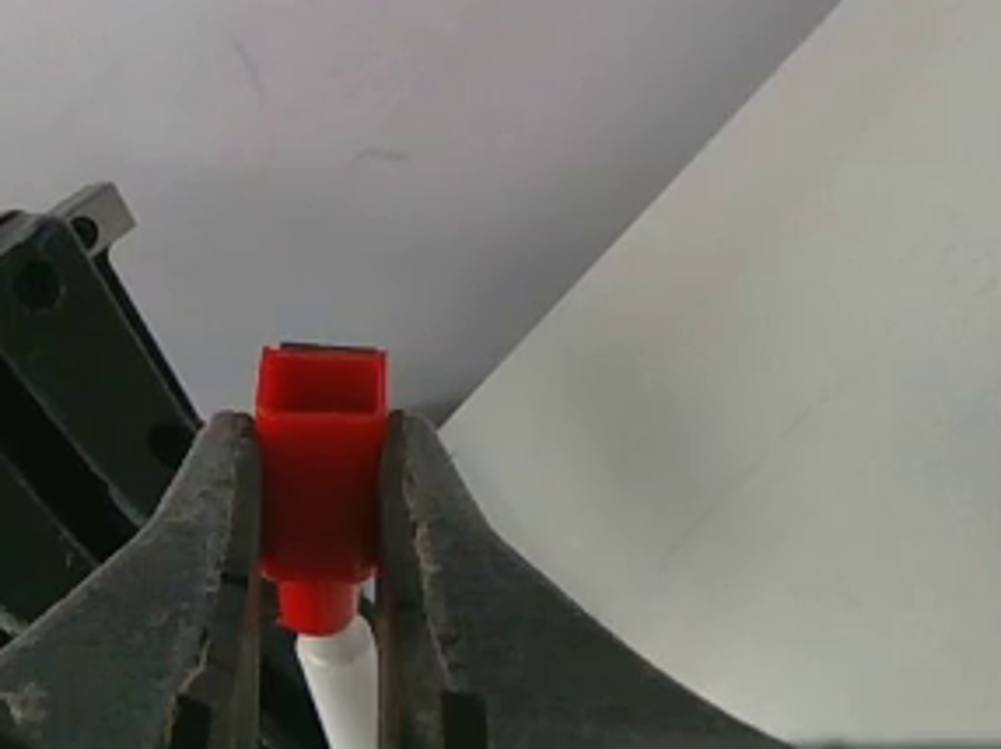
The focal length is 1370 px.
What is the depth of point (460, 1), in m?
0.78
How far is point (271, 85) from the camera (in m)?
0.78
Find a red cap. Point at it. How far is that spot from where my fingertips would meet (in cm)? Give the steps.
Where the fingertips would meet: pixel (326, 431), depth ~ 14.9 cm
Red cap: pixel (320, 397), depth ~ 14.1 cm
Ahead = object depth - fingertip depth = 14.1 - 14.9 = -0.8 cm
Right of the fingertips ~ -0.1 cm
Down from the fingertips ~ -0.4 cm
Straight-line distance = sqrt(ahead**2 + right**2 + down**2) = sqrt((-0.8)**2 + (-0.1)**2 + (-0.4)**2) = 0.9 cm
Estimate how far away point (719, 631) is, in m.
0.54
